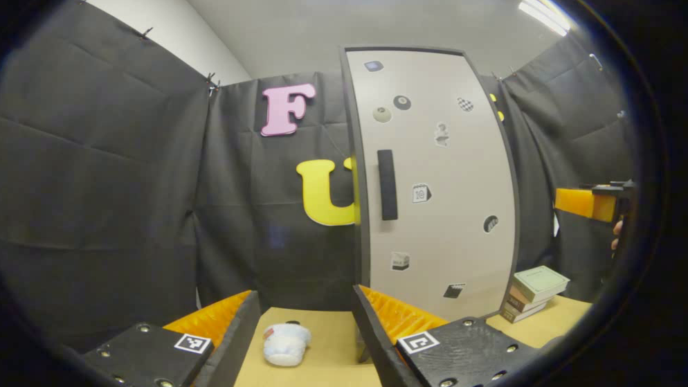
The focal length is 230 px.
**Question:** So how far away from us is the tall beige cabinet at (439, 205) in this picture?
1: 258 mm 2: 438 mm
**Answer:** 2

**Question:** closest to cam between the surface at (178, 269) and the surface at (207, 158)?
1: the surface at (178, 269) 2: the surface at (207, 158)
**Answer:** 1

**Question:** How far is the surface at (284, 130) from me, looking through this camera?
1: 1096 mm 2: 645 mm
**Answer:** 1

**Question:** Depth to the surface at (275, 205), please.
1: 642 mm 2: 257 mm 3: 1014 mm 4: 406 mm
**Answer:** 3

